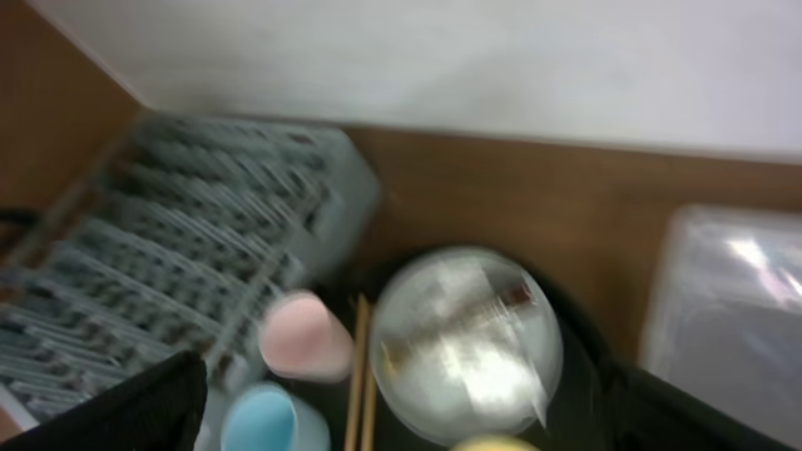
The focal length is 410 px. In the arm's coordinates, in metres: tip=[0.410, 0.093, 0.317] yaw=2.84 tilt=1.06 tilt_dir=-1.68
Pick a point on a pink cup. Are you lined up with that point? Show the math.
Pink cup: pixel (305, 337)
Spot straight below the gripper: below the picture
Offset right in the picture ~ -0.184 m
Offset up in the picture ~ 0.108 m
Picture right, in the arm's axes = (cos(yaw), sin(yaw)) = (cos(2.84), sin(2.84)) = (-0.955, 0.297)
Picture up, in the arm's axes = (-sin(yaw), cos(yaw)) = (-0.297, -0.955)
Move = offset right * picture right + offset up * picture up = -0.184 * (-0.955, 0.297) + 0.108 * (-0.297, -0.955) = (0.144, -0.158) m
Goal = tip + move = (0.410, 0.093) + (0.144, -0.158) = (0.554, -0.065) m
Distance to move = sqrt(0.144**2 + (-0.158)**2) = 0.214 m
Lined up (within 0.02 m)? 0.214 >= 0.02, so no
